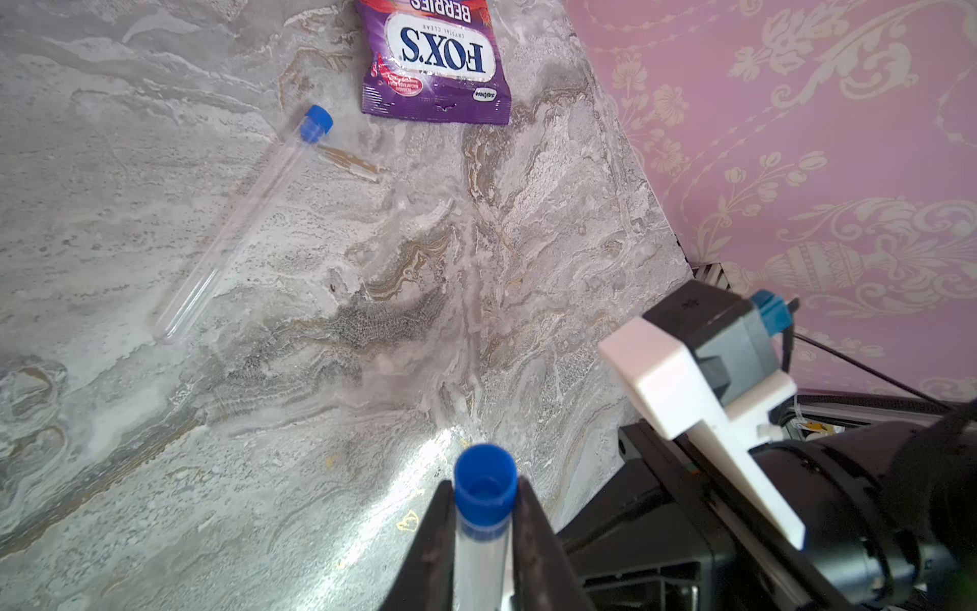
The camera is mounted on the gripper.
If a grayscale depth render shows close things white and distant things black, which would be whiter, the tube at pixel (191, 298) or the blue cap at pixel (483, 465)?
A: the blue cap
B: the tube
A: the blue cap
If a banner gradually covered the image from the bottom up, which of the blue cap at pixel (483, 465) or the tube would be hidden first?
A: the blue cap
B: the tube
A: the blue cap
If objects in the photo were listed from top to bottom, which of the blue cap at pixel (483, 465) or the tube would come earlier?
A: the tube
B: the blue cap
A: the tube
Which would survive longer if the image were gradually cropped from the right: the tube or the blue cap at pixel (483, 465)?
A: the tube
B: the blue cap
A: the tube
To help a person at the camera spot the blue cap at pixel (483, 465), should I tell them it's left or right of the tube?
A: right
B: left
A: right
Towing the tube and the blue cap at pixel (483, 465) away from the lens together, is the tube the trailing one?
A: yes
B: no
B: no
